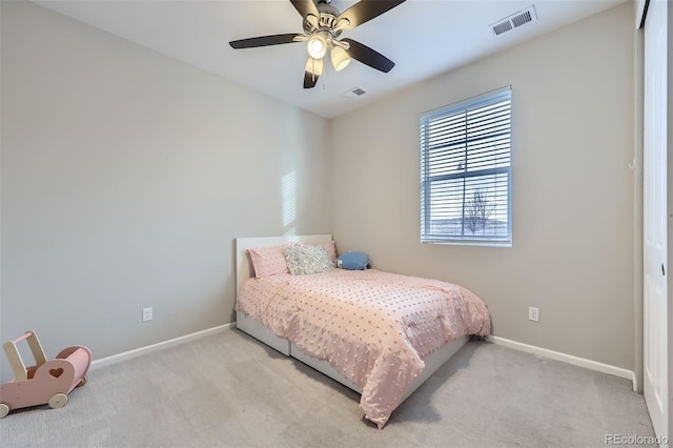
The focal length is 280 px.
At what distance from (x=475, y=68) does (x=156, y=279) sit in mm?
3534

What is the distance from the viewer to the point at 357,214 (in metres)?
3.70

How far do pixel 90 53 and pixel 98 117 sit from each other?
1.60ft

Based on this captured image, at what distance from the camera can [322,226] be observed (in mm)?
3938

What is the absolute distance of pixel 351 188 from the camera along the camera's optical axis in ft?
12.4

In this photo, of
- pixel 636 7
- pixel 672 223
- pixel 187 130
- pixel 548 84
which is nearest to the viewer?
pixel 672 223

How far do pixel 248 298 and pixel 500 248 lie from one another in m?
2.44

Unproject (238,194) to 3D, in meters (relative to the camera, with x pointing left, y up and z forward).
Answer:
(1.07, 0.33, 3.03)

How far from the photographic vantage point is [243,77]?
2.88m

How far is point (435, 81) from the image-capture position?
2914mm

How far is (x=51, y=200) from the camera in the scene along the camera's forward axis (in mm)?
1990

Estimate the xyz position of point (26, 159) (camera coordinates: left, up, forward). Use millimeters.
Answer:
(2124, 443, 1904)

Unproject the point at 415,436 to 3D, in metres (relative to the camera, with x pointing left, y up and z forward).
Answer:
(-0.41, -1.11, 1.44)

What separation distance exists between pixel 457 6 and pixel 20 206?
3314 millimetres

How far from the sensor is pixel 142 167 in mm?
2398

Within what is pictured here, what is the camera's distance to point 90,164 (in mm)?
2150

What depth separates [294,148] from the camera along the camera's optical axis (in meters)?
3.58

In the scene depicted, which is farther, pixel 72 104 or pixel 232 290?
pixel 232 290

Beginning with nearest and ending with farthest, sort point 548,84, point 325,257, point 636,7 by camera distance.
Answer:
point 636,7, point 548,84, point 325,257

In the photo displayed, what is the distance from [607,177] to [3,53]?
13.9ft

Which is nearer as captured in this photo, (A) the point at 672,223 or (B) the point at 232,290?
(A) the point at 672,223

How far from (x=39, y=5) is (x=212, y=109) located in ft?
4.14

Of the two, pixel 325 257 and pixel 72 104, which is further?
pixel 325 257
